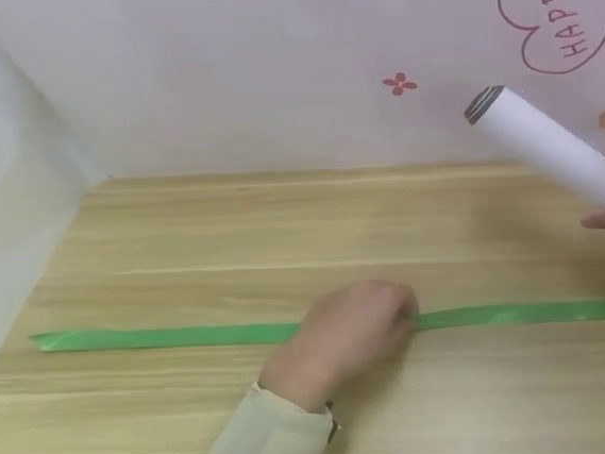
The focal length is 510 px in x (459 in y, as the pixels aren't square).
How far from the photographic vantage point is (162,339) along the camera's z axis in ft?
1.830

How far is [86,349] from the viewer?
57.9cm

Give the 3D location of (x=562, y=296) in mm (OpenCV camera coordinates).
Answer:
(265, 83, 482)

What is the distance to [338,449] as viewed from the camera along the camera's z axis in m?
0.450

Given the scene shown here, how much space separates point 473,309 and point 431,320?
0.139ft

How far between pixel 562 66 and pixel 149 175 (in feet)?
1.653

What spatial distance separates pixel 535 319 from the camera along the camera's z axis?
1.476 feet

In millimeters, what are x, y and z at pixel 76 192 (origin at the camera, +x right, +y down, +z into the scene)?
(-262, -48, 710)

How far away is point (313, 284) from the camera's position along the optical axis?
58.8 centimetres

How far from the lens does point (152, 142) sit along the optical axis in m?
0.682

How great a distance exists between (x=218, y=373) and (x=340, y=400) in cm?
12.6

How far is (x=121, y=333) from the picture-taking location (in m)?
0.568

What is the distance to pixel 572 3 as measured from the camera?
0.398 meters

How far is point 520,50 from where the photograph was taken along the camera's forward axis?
45.2cm

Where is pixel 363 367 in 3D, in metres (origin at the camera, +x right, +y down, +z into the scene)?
(0.047, 0.119, 0.394)

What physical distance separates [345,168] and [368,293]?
23.4 centimetres
